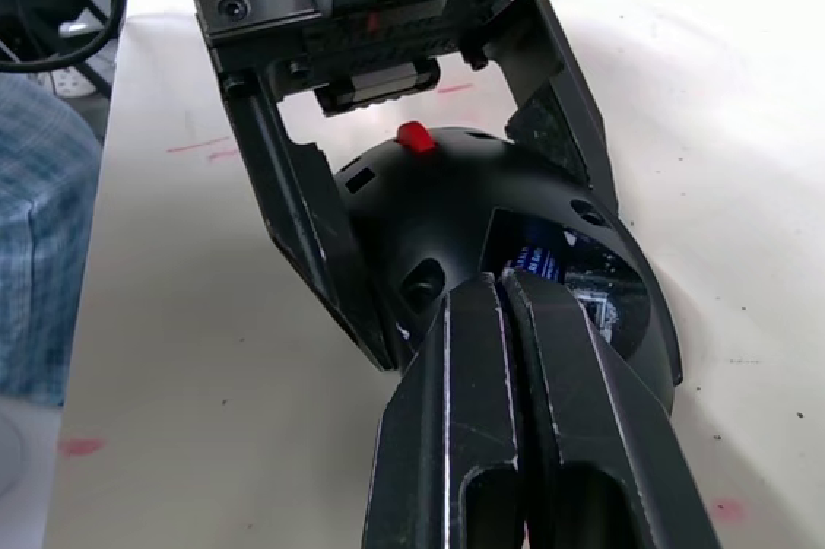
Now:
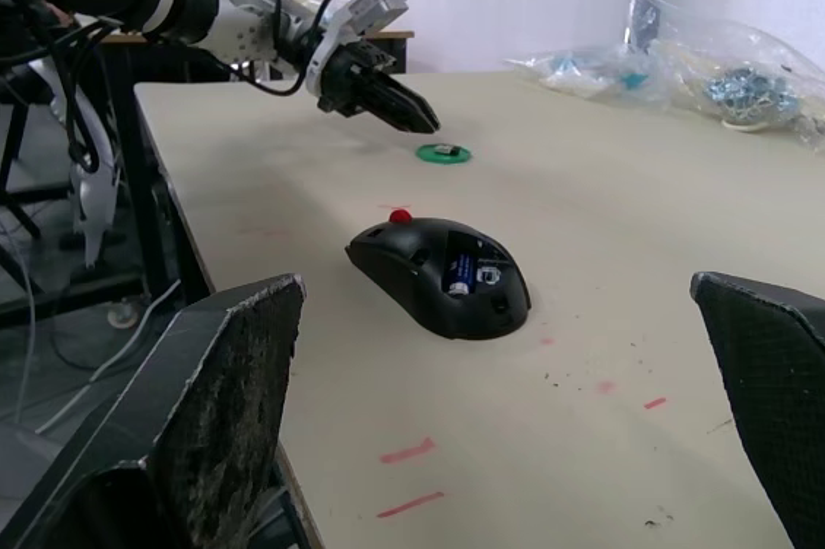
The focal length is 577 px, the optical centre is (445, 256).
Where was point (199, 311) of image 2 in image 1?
on the gripper
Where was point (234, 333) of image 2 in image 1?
on the gripper
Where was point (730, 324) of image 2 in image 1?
on the gripper
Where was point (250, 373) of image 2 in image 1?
on the gripper
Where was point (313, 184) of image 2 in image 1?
hidden
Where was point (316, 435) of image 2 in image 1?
out of view
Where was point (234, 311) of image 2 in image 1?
on the gripper
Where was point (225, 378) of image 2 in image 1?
on the gripper
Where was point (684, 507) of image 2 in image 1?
out of view
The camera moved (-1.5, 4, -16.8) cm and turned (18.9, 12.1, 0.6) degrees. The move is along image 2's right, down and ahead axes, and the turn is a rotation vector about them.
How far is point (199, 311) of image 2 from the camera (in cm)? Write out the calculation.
In image 1: it moves with the camera, so can't triangulate
Depth ~ 7.4 cm
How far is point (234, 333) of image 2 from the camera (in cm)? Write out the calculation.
In image 1: it moves with the camera, so can't triangulate
Depth ~ 7.2 cm
